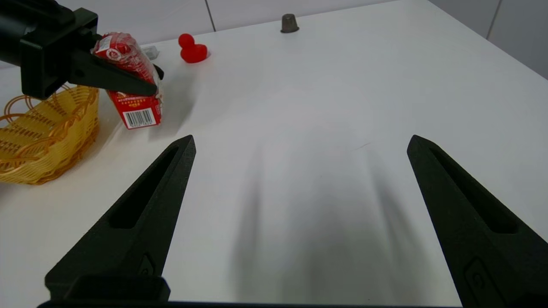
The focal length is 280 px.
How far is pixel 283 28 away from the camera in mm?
512

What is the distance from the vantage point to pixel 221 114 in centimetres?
36.4

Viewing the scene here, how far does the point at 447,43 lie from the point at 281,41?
0.259 metres

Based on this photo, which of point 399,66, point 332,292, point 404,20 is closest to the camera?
point 332,292

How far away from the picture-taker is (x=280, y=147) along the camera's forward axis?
303 mm

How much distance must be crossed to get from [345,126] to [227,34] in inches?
14.18

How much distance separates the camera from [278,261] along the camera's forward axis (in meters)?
0.216

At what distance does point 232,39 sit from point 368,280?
0.477 metres

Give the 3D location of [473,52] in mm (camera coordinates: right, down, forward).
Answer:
(274, -140, 380)

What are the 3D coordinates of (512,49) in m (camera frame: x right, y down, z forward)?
(0.421, -0.185, 0.489)

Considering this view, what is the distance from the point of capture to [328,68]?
403 mm

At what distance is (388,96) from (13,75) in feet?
2.315

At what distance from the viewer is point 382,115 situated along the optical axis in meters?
0.315

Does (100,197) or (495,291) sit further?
(100,197)

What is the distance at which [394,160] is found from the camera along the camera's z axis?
26.6cm

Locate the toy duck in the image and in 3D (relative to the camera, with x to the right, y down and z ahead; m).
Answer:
(192, 49), at (-0.139, -0.178, 0.473)

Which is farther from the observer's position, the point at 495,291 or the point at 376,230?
the point at 376,230

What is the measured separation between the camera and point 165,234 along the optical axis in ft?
0.321
